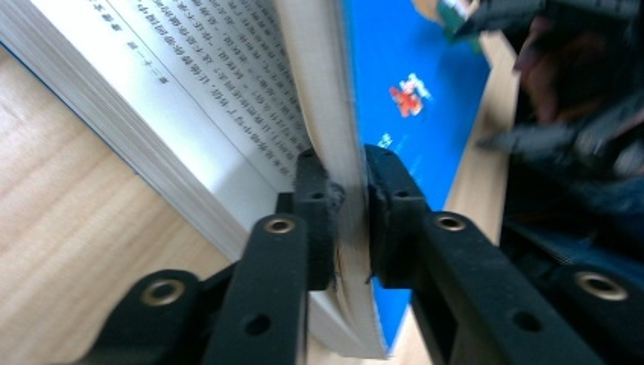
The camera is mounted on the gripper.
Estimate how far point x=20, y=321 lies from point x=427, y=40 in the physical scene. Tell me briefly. Approximately 21.4 centimetres.
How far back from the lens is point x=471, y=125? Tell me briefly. 20.0 centimetres or so.
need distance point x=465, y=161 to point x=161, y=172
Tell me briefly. roughly 22.7 centimetres
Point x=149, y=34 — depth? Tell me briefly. 10.6 centimetres from the camera.
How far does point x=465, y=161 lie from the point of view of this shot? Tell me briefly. 26.0 centimetres or so.
